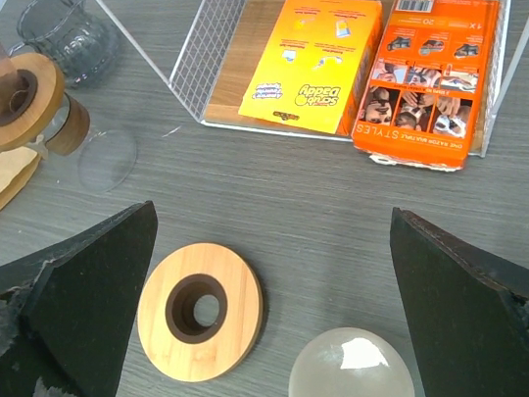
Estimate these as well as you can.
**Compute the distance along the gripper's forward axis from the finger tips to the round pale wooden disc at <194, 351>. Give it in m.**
About 0.028 m.

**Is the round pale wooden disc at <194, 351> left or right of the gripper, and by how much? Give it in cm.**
Close to 7.0 cm to the left.

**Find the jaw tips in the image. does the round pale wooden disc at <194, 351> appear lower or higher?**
In the image, the round pale wooden disc at <194, 351> appears lower than the jaw tips.

